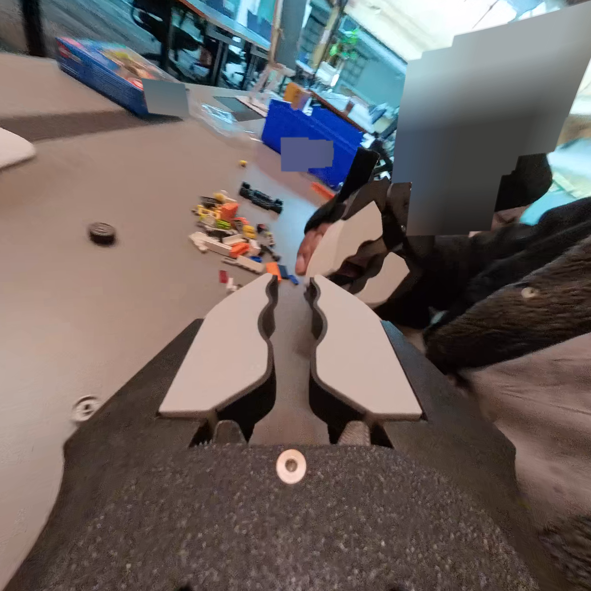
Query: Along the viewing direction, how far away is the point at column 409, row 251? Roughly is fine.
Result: 22 cm
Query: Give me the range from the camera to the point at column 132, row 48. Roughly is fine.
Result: 302 cm
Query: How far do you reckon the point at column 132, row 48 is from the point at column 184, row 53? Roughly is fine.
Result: 139 cm
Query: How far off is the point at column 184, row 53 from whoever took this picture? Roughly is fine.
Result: 404 cm
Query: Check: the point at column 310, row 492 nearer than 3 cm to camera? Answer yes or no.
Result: no
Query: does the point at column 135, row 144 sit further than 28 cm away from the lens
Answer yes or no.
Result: yes
